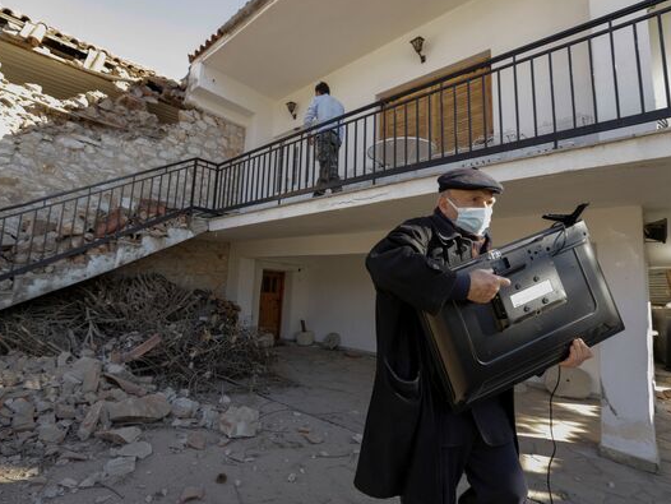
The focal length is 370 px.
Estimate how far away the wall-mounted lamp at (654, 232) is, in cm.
417.6
